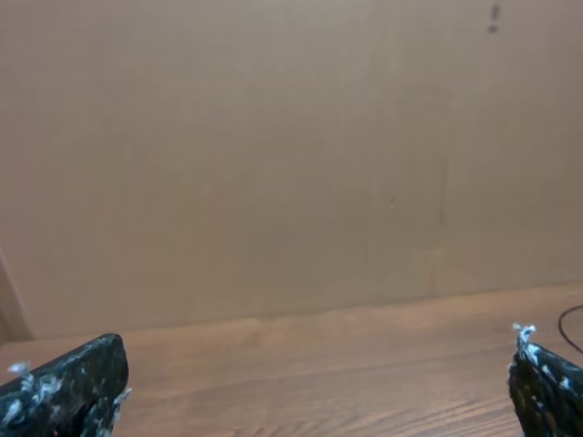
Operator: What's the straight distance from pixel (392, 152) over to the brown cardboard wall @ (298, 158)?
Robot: 16.7 cm
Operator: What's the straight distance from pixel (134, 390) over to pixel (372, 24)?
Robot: 70.3 cm
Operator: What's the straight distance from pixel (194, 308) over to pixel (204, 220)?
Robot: 19.8 cm
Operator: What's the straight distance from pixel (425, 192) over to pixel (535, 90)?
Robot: 25.3 cm
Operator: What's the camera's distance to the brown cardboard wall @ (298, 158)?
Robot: About 68.4 cm from the camera.
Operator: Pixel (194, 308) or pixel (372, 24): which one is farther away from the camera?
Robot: Pixel (194, 308) is further away.
